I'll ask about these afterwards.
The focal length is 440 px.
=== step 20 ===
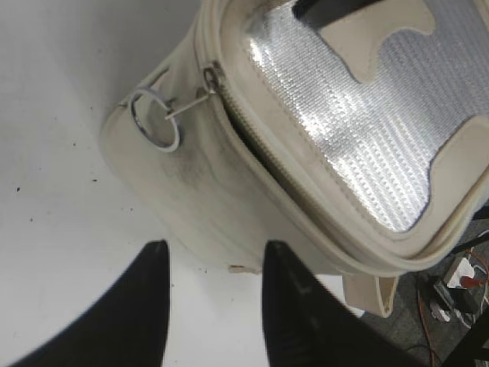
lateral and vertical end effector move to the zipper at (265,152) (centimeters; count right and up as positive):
(1.8, 1.8)
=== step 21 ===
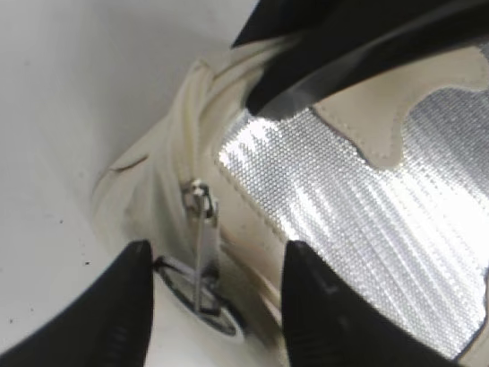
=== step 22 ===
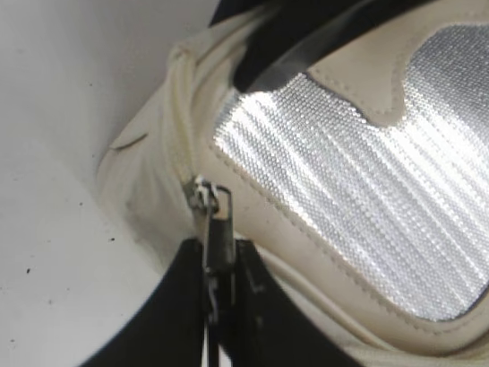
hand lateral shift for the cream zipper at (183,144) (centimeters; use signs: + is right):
-0.9
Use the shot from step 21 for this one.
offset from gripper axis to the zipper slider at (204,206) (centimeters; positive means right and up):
(-0.3, 2.1)
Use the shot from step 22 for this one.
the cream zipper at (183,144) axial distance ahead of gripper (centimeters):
0.5
